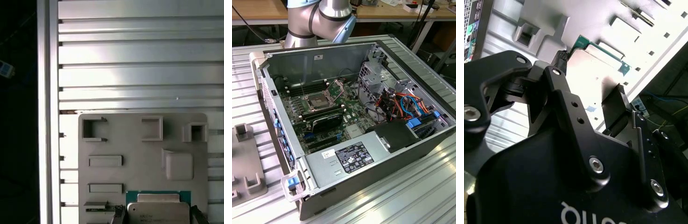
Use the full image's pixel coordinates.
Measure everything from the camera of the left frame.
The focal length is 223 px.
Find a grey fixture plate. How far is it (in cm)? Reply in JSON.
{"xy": [143, 145], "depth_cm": 37.4}
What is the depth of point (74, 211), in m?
0.382
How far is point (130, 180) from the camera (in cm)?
37.4
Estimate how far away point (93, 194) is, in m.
0.368
